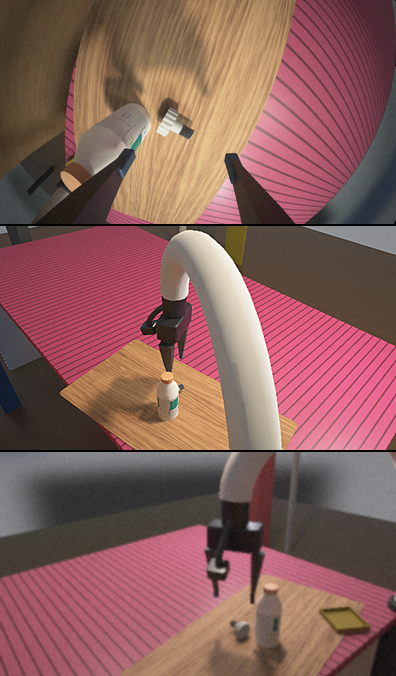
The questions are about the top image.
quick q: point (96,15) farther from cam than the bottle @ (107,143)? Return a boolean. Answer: True
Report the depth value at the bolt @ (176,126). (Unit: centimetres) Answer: Depth: 17.9 centimetres.
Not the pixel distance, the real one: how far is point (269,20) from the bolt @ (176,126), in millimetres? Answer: Roughly 202 millimetres in a straight line.
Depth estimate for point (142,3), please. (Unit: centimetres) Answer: Depth: 14.9 centimetres.
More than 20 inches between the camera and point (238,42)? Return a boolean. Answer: False
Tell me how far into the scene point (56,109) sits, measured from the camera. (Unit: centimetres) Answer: Depth: 42.2 centimetres.
